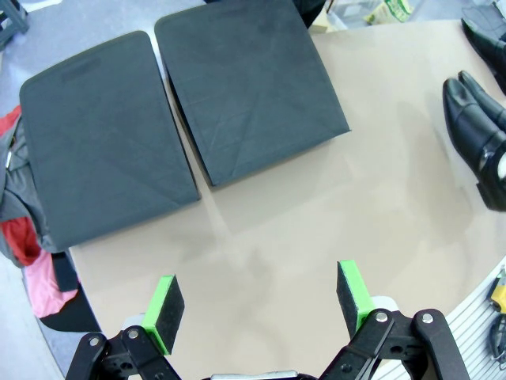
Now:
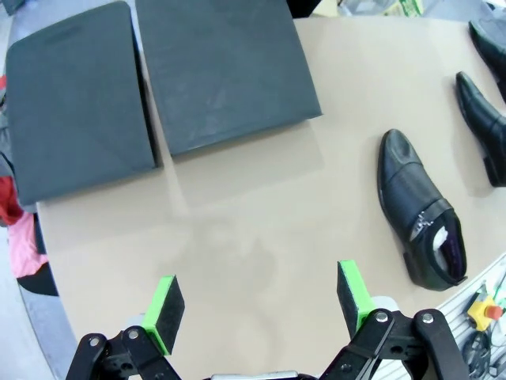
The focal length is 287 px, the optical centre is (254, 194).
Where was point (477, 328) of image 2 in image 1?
[502, 311]
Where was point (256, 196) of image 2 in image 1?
[294, 215]
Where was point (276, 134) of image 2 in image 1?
[305, 152]
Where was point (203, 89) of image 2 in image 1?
[236, 116]
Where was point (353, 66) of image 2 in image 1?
[366, 78]
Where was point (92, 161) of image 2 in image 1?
[130, 197]
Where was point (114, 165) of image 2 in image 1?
[154, 200]
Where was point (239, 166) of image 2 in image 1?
[275, 187]
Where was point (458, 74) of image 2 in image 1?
[460, 74]
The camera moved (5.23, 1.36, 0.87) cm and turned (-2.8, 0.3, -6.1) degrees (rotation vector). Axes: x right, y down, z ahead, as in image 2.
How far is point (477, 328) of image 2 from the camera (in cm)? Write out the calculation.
Same point in image 1: (502, 311)
Lens distortion: too large to triangulate
Depth by eye ≈ 54.3 cm
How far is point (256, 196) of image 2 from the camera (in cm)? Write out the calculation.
Same point in image 1: (294, 215)
Lens distortion: small
With the camera's turn undone = (294, 215) rotated by (2.8, -0.3, 6.1) degrees = (291, 205)
Disparity in x = 291 - 256 = 35 px
Pixels from centre = 291 - 254 = 37 px
Depth = (focal length × move right - pixels from centre × move ahead) / disparity = (287 × 5.23 - 37 × 0.87) / 35 = (1501.01 - 32.19) / 35 = 1468.82 / 35 = 42.0 cm
